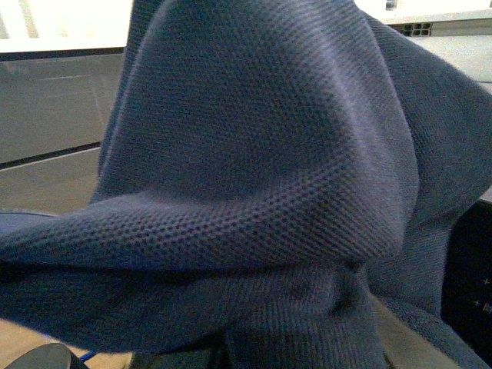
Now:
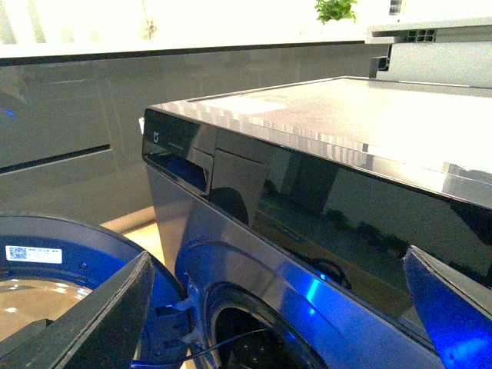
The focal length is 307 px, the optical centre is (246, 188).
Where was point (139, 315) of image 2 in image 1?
on the gripper
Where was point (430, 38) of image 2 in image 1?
[426, 32]
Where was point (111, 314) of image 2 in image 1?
on the gripper
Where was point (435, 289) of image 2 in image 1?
on the gripper
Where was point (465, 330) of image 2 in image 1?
on the gripper
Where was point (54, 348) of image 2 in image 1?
on the gripper
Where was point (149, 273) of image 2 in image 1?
on the gripper
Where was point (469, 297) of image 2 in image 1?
on the gripper
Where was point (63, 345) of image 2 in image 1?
on the gripper
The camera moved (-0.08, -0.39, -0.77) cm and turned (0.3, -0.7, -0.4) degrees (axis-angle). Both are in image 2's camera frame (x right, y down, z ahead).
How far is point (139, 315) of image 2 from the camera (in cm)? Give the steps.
In image 1: it moves with the camera, so can't triangulate
Estimated depth ≈ 9.1 cm
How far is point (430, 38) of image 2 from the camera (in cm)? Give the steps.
In image 1: (426, 32)
Lens distortion: small
Corrected for the turn = (426, 32) rotated by (-0.3, 0.7, 0.4) degrees = (432, 34)
Parallax in y = 34 - 38 = -4 px, too small to triangulate
Estimated depth ≈ 75.8 cm
